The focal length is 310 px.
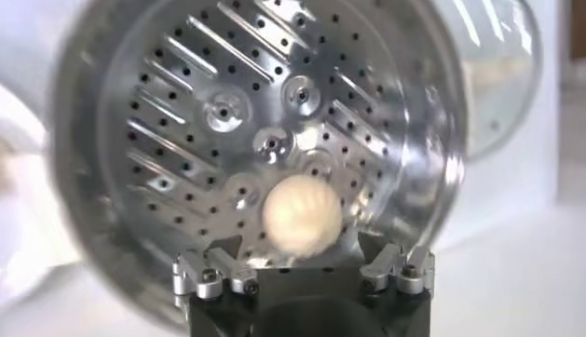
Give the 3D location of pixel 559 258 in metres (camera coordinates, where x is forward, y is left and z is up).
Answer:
(0.651, -0.574, -0.194)

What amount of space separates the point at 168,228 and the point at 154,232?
1.2cm

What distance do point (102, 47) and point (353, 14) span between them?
0.199 meters

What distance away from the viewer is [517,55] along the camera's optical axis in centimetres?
51.1

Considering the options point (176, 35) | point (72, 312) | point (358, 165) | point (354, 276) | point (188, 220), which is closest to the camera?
point (354, 276)

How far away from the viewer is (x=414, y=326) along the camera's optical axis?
0.124 meters

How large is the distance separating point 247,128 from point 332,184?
0.098 meters

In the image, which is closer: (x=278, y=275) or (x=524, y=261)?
(x=278, y=275)

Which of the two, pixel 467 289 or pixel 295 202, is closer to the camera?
pixel 295 202

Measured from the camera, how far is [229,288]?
146mm

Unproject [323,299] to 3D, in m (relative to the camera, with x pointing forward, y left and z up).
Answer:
(0.133, -0.013, -0.057)

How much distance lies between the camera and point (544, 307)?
665 mm

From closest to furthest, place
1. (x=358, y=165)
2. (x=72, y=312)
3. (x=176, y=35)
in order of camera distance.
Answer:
(x=176, y=35)
(x=358, y=165)
(x=72, y=312)

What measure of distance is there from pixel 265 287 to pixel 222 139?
0.506 feet

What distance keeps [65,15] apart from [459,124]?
16.59 inches

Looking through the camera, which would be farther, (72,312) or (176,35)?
(72,312)

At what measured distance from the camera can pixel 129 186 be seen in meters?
0.251

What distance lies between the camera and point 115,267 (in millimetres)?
199

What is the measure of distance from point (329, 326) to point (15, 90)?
1.385 ft

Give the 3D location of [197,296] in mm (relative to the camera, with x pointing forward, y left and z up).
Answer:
(138, 44, -58)

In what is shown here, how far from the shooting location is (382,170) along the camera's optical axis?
12.29 inches

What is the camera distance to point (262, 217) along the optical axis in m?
0.289

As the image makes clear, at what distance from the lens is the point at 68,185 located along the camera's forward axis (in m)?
0.184
